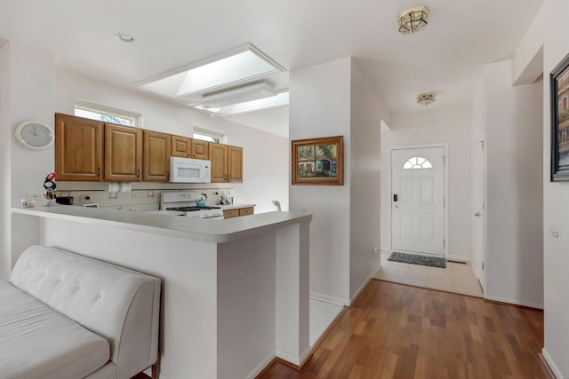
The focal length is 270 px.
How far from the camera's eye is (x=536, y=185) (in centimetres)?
274

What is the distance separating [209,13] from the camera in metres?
2.13

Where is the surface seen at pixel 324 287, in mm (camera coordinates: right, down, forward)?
(443, 1096, 2982)

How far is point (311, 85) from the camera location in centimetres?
306

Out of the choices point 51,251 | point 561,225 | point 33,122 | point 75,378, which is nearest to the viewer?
point 75,378

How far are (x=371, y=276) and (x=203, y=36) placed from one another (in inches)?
136

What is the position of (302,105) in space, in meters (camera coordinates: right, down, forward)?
(0.21, -0.99, 3.12)

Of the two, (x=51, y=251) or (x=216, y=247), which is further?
(x=51, y=251)

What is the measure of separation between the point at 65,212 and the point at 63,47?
5.84ft

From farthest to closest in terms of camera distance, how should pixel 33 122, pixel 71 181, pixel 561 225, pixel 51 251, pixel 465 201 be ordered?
1. pixel 465 201
2. pixel 71 181
3. pixel 33 122
4. pixel 51 251
5. pixel 561 225

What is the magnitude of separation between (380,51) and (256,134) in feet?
13.2

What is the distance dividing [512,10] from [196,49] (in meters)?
2.71

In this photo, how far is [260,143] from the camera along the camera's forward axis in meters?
6.54

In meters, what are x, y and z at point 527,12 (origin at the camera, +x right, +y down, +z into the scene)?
(1.88, -1.36, 2.05)

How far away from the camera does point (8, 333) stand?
4.66ft

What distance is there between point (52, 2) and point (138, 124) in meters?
2.10

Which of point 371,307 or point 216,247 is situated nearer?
point 216,247

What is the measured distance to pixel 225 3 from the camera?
200cm

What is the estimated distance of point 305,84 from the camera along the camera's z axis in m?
3.10

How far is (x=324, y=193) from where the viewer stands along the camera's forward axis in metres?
2.99

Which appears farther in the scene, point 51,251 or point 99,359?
point 51,251

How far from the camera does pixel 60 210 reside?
2.22 m

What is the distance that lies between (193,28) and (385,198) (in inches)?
168
